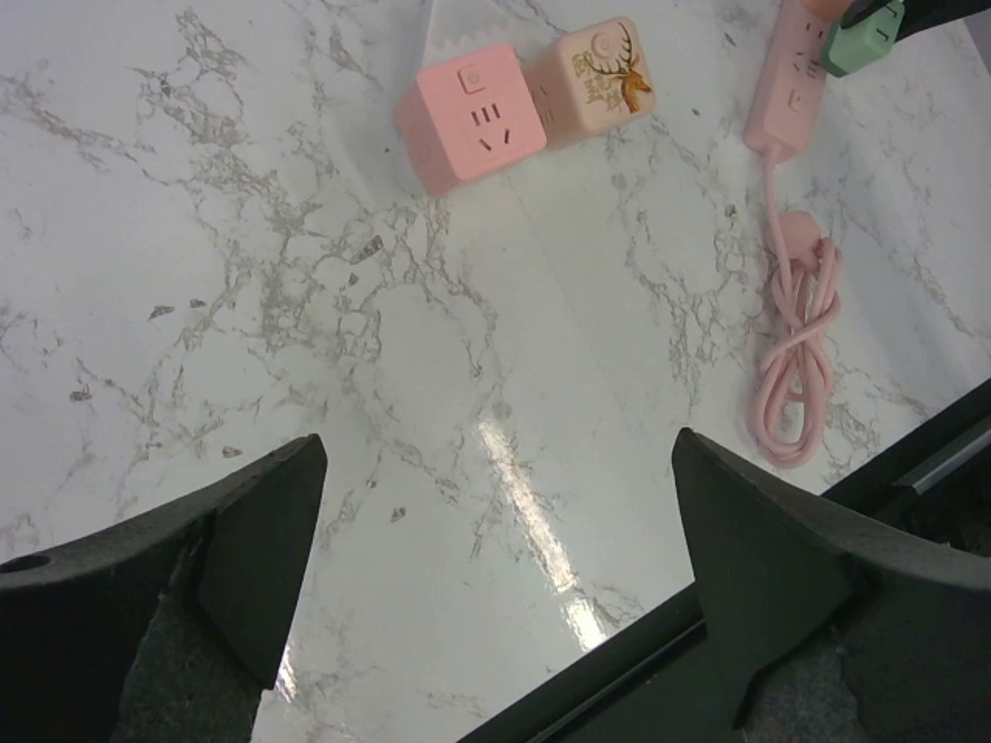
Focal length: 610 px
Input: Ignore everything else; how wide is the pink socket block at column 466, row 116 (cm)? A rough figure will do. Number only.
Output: 7
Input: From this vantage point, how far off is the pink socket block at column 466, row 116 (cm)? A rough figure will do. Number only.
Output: 32
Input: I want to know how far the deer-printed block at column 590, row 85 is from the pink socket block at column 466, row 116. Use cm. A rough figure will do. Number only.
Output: 8
